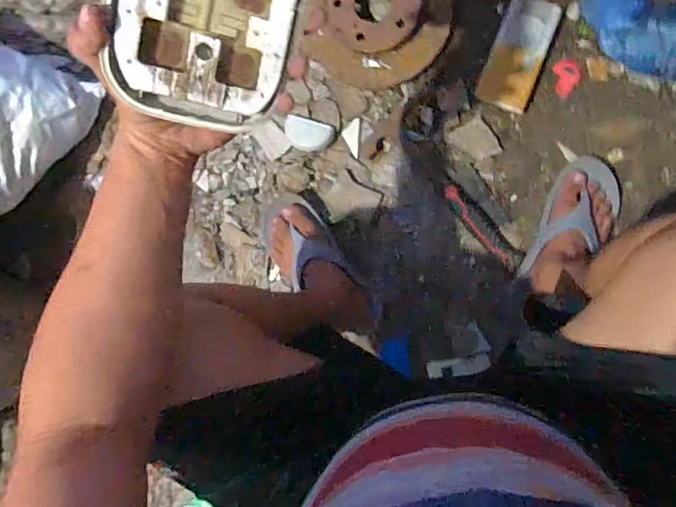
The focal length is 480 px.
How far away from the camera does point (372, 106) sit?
805 mm

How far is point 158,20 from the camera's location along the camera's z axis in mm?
302

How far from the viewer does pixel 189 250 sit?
88.8 cm

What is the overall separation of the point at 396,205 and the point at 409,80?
0.213 meters

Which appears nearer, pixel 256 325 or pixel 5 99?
pixel 256 325

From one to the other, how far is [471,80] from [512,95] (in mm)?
74

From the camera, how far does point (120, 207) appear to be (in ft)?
1.180

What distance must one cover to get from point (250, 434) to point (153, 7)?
37.3 cm

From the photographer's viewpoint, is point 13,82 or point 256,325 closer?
point 256,325

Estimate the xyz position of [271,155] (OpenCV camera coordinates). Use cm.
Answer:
(-11.0, -17.3, 83.3)

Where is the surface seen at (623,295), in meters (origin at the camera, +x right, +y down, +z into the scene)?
(0.251, 0.037, 0.398)

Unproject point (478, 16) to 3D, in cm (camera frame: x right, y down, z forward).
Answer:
(22.8, -38.3, 71.7)

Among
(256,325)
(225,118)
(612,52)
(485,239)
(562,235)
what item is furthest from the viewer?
(485,239)

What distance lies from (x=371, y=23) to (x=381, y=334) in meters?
0.509

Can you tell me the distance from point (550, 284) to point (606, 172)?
225mm

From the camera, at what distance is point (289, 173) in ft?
2.726

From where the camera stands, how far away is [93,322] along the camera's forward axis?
34.9 cm

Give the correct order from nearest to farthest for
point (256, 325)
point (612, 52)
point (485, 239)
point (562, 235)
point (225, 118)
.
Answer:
point (225, 118) → point (256, 325) → point (612, 52) → point (562, 235) → point (485, 239)

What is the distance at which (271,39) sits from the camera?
32.4 centimetres

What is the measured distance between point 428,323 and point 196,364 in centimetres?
44.2

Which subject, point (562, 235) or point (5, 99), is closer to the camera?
point (562, 235)

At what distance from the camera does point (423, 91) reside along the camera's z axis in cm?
77.5

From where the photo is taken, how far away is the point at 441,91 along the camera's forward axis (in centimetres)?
76.7
